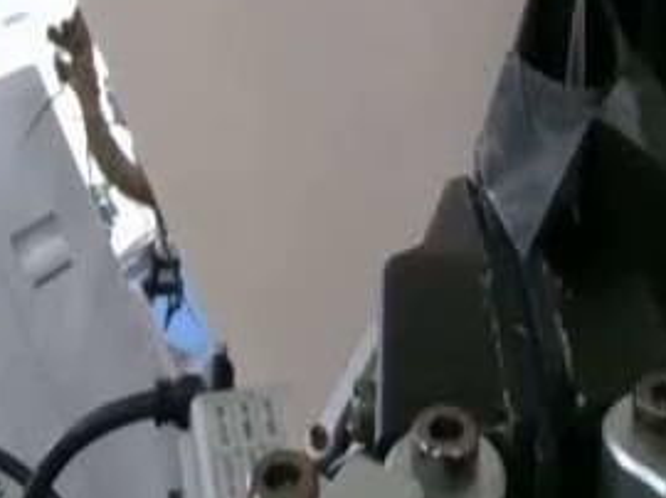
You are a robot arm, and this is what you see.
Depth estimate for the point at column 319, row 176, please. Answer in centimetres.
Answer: It's roughly 55.1 cm from the lens.
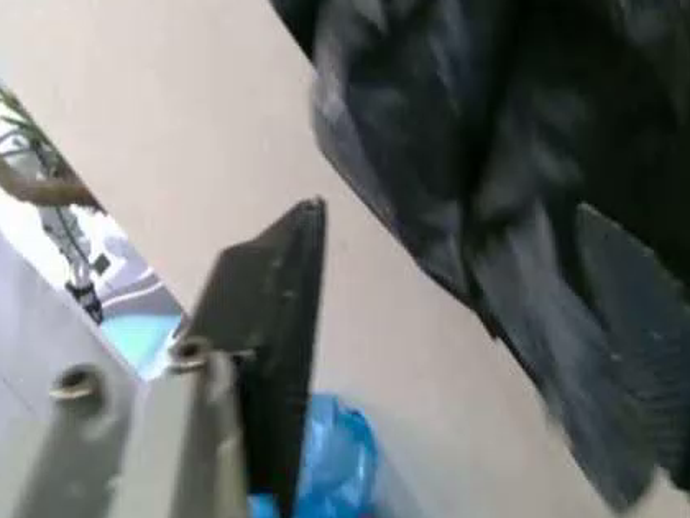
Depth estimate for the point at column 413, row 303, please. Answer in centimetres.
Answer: It's roughly 51.1 cm from the lens.
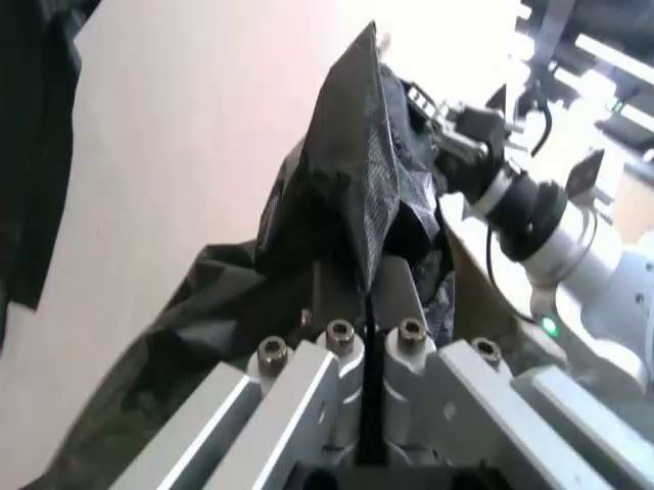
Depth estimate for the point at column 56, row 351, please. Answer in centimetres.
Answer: It's roughly 49.6 cm from the lens.
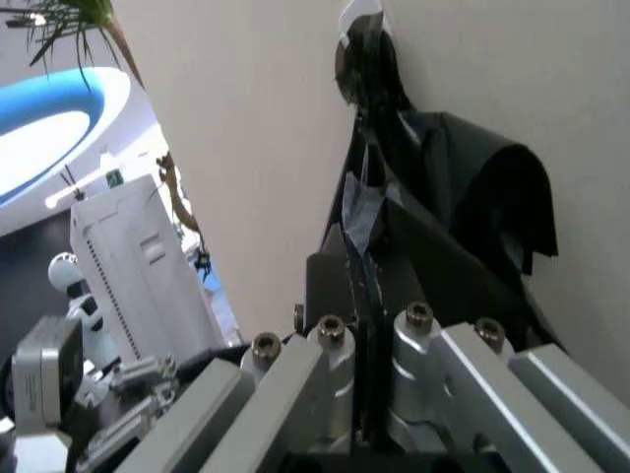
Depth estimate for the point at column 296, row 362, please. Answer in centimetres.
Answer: It's roughly 7.7 cm from the lens.
